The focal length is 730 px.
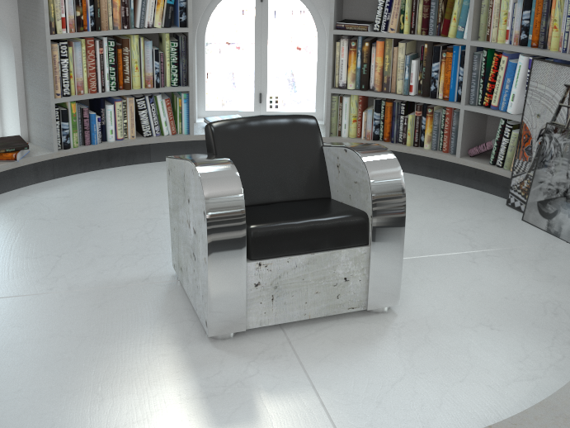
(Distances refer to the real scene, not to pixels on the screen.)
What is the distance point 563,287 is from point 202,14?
121 inches

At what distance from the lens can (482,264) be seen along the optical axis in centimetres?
355

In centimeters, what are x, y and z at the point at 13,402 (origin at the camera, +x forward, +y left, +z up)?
(245, 90, -62)

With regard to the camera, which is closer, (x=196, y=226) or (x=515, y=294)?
(x=196, y=226)

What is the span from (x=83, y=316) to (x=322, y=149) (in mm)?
1241

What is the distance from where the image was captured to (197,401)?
249 centimetres

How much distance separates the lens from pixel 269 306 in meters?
2.86

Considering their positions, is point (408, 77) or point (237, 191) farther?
point (408, 77)

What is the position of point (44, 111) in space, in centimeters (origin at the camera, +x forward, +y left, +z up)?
(448, 150, 64)

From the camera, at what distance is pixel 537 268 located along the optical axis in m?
3.52

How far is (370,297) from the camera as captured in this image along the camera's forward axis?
119 inches

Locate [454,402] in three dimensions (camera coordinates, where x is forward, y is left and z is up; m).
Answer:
(2.53, -0.56, -0.63)

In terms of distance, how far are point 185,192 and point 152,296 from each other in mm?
521

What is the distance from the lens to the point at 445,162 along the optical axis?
4.67m

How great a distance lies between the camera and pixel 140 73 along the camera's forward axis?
4739mm

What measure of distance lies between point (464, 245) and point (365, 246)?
101cm

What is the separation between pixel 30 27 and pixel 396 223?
272 centimetres

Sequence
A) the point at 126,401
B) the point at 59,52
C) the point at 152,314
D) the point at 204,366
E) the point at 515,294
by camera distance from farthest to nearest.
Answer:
the point at 59,52, the point at 515,294, the point at 152,314, the point at 204,366, the point at 126,401

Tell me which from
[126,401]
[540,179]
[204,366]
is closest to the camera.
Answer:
[126,401]

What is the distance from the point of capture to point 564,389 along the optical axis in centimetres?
232

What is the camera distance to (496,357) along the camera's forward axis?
2.80m

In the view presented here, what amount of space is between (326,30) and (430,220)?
173 centimetres

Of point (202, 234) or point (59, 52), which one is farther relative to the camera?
point (59, 52)
